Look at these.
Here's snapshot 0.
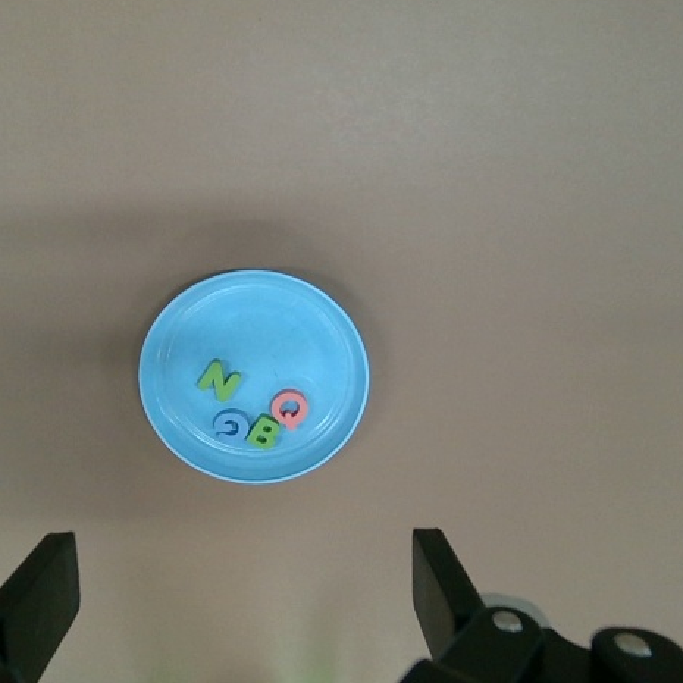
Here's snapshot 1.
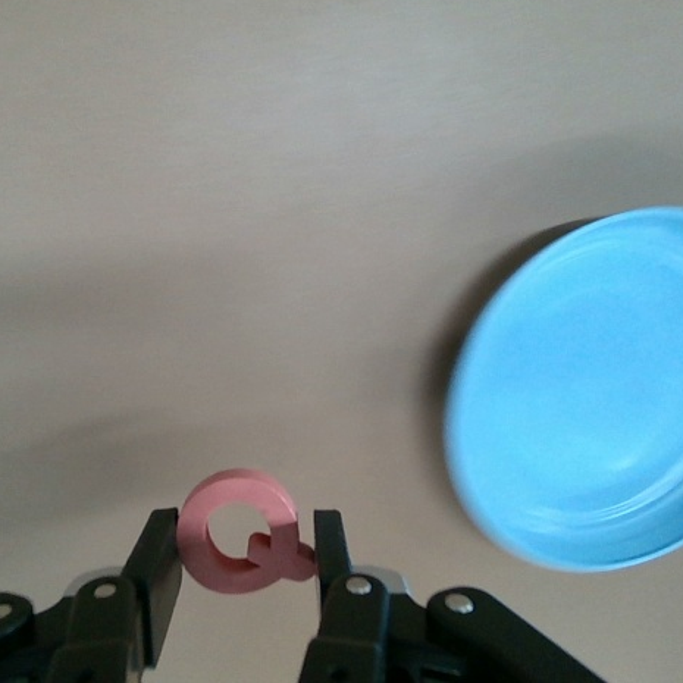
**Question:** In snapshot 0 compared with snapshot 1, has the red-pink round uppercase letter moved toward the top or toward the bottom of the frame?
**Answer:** Toward the top.

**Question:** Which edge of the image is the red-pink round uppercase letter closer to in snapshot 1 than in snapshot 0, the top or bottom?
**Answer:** Bottom.

